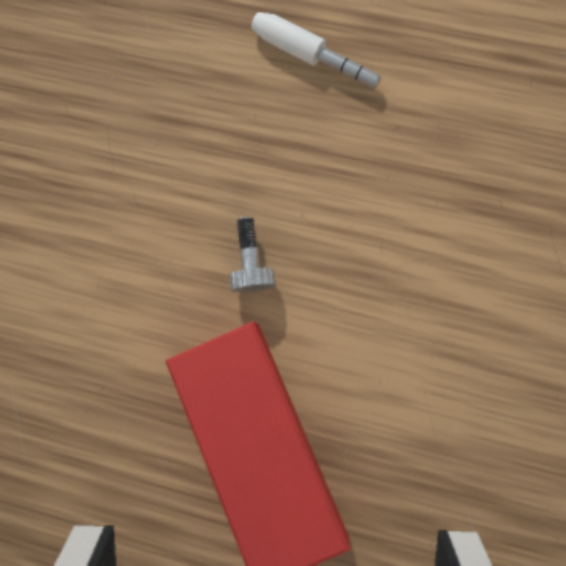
Question: With 12 in more along my pointing direction, would I still be short of the plug? (Y/N)
Answer: N

Question: How far is it from the fingertips to the block at (258, 452)? Tell me briefly.
Answer: Distance from the fingertips to the block at (258, 452): 3.9 in.

Question: Which is nearer to the fingertips of the gripper, the surface at (258, 452) or the surface at (540, 418)? Use a full sentence.
Answer: Out of the surface at (258, 452) and the surface at (540, 418), the TCP is closer to the surface at (258, 452).

Question: Determine how far the end effector tips are from the bolt. Use a full sentence.
Answer: The gap from the gripper tips to the bolt is around 5.4 in.

Question: Compute the lateral displacement of the plug from the center of the fingertips. Use a full sentence.
Answer: The lateral offset of the plug from the gripper fingertips is 0.5 in right.

